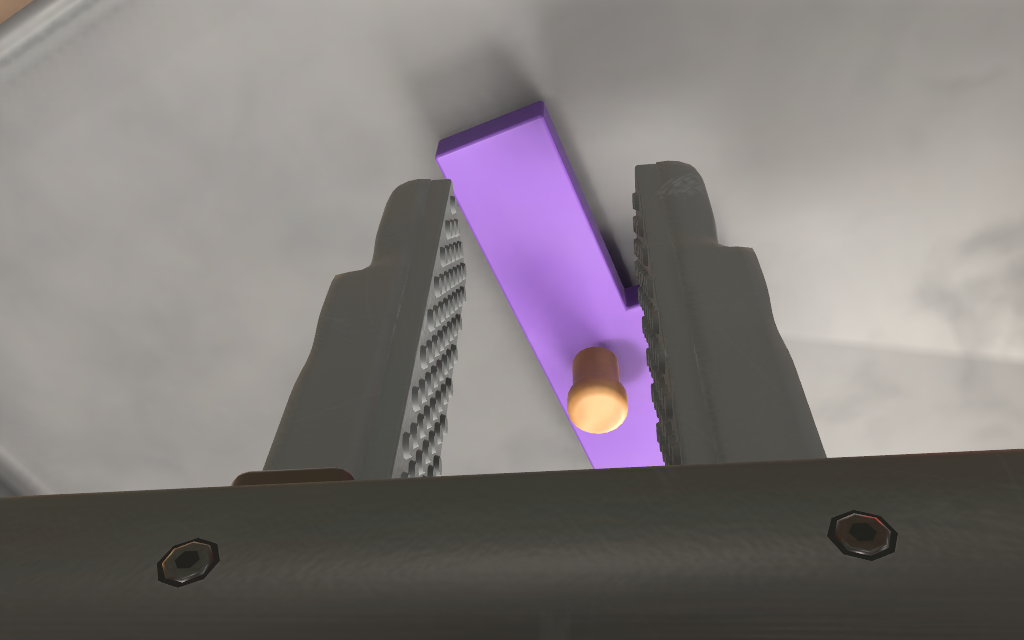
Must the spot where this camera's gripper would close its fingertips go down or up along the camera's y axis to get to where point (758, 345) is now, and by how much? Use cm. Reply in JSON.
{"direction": "down", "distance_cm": 1.9}

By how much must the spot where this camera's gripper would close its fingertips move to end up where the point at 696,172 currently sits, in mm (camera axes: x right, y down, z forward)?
(23, -7, -11)

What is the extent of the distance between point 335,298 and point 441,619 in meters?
0.07

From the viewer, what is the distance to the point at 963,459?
7.5cm

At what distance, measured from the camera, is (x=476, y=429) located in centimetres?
28.0

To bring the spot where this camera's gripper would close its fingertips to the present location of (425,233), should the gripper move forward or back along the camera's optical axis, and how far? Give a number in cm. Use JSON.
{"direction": "back", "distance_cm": 2.0}

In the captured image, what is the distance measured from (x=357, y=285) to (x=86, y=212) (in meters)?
0.14

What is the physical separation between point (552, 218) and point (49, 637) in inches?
6.79

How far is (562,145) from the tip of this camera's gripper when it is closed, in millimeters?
70

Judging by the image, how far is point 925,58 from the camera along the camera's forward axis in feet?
0.71

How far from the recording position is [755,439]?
97 mm

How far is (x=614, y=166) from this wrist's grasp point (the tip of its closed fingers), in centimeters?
7.5

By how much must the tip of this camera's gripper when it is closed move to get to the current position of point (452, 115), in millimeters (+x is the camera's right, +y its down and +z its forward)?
(-20, -32, 64)

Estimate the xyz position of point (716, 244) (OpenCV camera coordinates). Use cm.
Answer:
(2.8, -1.0, 13.1)

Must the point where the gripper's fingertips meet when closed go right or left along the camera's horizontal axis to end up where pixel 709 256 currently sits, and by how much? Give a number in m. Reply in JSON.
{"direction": "right", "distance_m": 0.020}

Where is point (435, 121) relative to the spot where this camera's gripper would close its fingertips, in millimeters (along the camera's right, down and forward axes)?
(-24, -31, 65)

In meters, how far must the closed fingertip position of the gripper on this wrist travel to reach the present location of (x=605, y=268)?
0.08

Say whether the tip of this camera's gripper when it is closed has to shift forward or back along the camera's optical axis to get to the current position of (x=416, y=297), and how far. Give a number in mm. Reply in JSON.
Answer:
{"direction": "back", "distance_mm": 35}

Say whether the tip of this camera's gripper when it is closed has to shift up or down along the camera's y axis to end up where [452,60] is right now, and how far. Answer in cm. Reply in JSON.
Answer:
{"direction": "up", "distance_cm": 4.3}

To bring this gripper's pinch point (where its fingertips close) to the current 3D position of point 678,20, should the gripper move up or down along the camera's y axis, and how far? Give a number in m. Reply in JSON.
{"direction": "up", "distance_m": 0.050}
